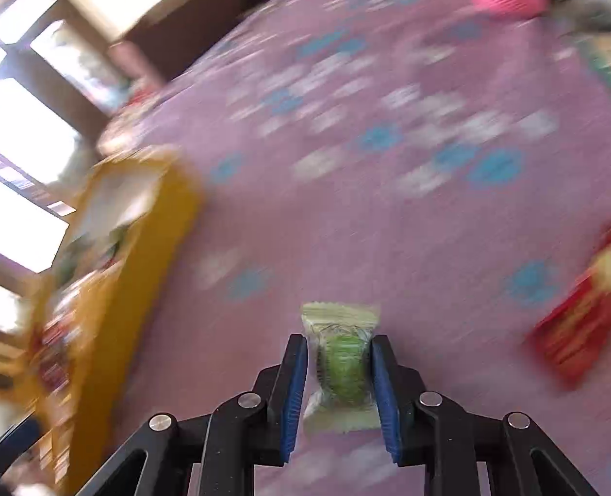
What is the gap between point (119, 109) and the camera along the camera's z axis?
2254 mm

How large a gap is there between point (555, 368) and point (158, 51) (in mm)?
1467

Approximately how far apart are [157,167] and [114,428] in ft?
0.757

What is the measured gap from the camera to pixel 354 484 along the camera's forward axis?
0.101m

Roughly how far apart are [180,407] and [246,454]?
12.9cm

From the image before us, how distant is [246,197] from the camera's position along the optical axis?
0.204 metres

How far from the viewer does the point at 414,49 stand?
191 millimetres

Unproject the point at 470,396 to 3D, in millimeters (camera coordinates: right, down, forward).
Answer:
(67, 61, 98)

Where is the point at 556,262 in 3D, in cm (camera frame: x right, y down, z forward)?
(11.4, 0.5, 10.1)

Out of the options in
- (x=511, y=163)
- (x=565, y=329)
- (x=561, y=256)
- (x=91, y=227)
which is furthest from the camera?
(x=91, y=227)

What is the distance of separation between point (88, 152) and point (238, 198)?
314.6cm

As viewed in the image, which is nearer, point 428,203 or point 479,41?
point 428,203

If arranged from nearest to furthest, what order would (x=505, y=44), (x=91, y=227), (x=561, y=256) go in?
(x=561, y=256) → (x=505, y=44) → (x=91, y=227)

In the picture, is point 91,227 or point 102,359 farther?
point 91,227

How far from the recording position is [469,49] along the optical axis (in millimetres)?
172

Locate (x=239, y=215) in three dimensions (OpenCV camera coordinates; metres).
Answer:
(-0.046, -0.022, 0.201)

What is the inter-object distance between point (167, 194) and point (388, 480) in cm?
21.4

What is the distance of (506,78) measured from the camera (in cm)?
14.7

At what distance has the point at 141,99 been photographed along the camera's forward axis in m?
1.882

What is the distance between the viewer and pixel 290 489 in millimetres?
111

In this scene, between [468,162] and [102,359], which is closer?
[468,162]

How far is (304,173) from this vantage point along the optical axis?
0.189 m

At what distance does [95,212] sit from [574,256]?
0.462m
